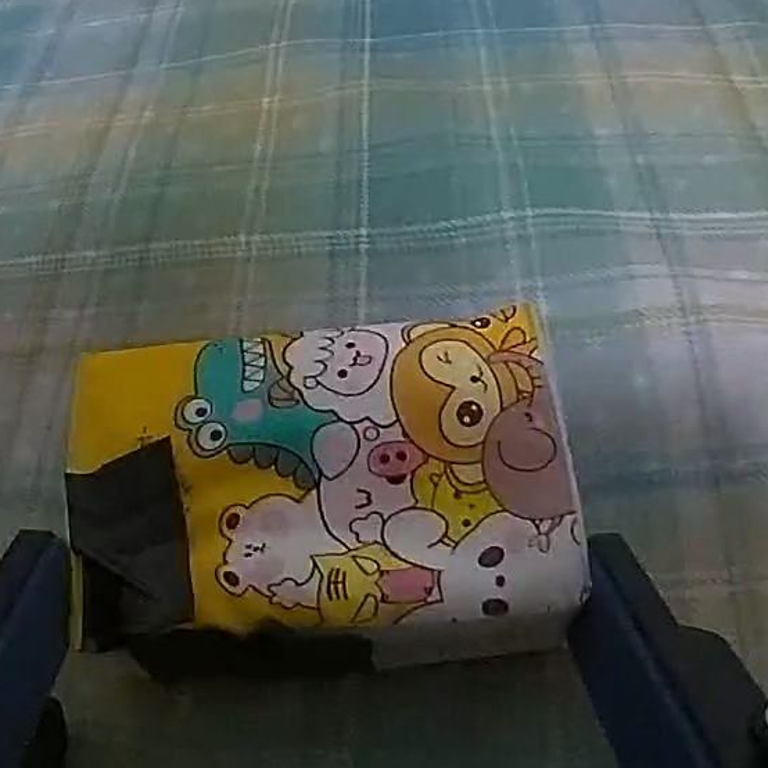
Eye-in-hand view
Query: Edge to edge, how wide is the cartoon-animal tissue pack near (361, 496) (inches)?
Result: 2.0
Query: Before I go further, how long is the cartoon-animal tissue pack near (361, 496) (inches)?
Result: 2.8
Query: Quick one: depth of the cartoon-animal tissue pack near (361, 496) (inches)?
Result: 4.6
